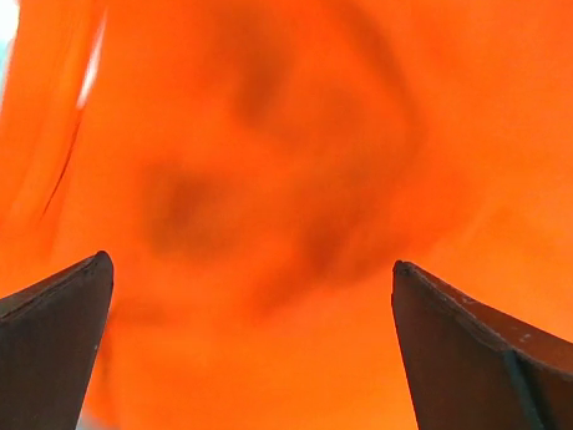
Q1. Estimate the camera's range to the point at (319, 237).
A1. Around 23.0 centimetres

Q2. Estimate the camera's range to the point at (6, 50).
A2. Around 16.6 centimetres

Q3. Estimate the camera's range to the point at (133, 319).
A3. Around 23.6 centimetres

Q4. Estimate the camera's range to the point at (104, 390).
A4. Around 25.6 centimetres

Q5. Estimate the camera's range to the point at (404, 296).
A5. Around 13.7 centimetres

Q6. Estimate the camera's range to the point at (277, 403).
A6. Around 27.9 centimetres

